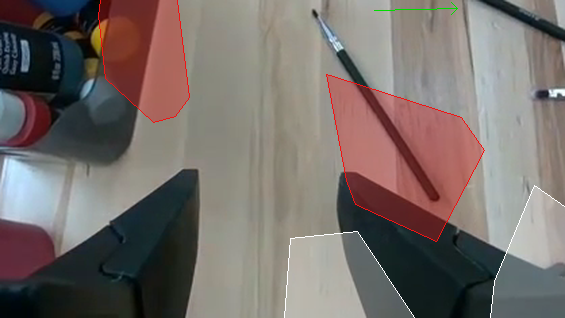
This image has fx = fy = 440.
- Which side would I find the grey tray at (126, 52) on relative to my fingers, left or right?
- Left
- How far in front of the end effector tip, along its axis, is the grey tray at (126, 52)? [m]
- 0.205 m
